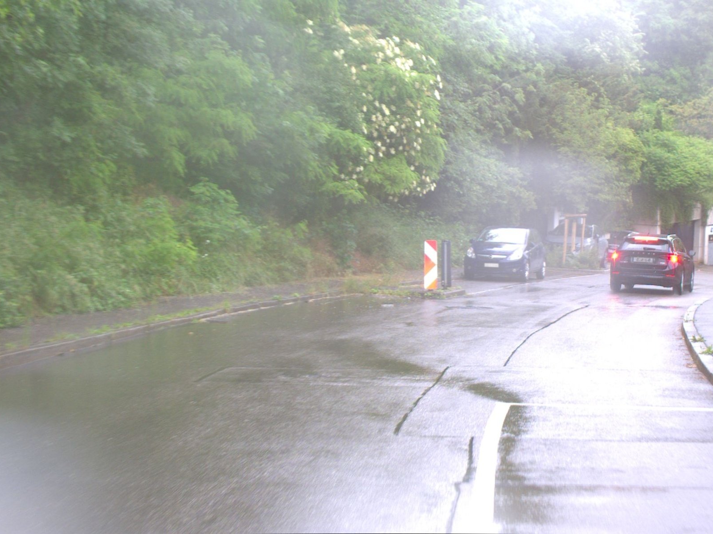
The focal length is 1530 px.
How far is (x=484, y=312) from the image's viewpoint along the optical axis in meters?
26.3

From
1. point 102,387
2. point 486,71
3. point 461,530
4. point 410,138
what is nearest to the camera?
point 461,530

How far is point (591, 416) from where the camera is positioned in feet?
40.1

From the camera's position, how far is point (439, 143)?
37.2 m

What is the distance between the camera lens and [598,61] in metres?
72.1

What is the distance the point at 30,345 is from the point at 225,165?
14.7 meters

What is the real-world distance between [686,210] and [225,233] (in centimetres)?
4800

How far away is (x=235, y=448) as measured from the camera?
10.5m

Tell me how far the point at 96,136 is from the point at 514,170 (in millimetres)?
26816

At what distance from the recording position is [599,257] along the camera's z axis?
1979 inches

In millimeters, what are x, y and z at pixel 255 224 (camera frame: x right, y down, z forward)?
(-1920, -814, 29095)

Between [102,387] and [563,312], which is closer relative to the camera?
[102,387]

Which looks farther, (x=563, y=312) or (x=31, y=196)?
(x=563, y=312)

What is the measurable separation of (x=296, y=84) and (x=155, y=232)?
6.66 metres

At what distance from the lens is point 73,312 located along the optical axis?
69.1ft

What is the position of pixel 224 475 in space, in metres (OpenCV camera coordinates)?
(-0.80, 1.26, 9.30)

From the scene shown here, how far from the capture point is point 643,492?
8889 millimetres

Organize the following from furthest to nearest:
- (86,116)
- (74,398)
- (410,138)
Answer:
(410,138)
(86,116)
(74,398)

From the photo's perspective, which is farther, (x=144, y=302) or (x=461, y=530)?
(x=144, y=302)

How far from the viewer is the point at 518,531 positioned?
7.79m

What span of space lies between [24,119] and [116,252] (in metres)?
2.59

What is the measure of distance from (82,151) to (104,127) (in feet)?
4.84

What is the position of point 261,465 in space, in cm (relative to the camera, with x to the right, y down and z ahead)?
(-61, 126, 973)
